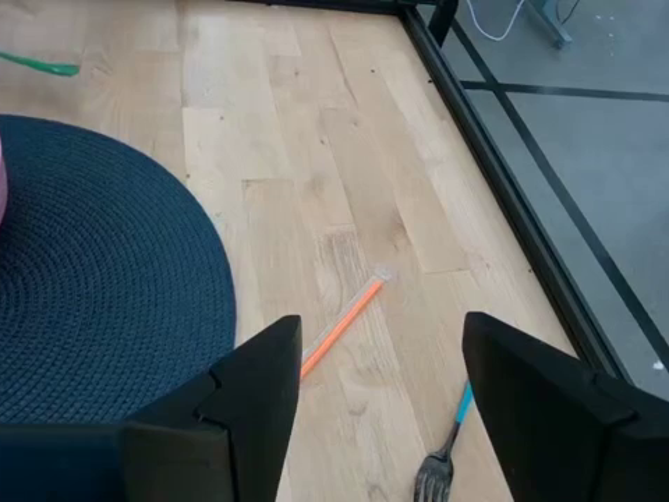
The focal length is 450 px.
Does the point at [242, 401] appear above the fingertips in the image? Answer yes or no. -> No.
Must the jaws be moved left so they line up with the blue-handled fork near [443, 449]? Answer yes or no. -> No.
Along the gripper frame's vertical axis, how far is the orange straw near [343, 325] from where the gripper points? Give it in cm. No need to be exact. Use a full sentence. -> In the tool frame, the vertical correction needed to align with the orange straw near [343, 325] is 12 centimetres down.
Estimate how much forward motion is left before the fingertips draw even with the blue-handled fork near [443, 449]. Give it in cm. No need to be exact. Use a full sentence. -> To be level with the blue-handled fork near [443, 449], the gripper must still advance 14 centimetres.
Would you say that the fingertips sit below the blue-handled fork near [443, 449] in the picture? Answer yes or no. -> No.
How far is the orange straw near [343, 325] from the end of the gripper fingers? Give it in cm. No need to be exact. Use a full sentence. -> The gap between the jaw tips and the orange straw near [343, 325] is about 24 centimetres.
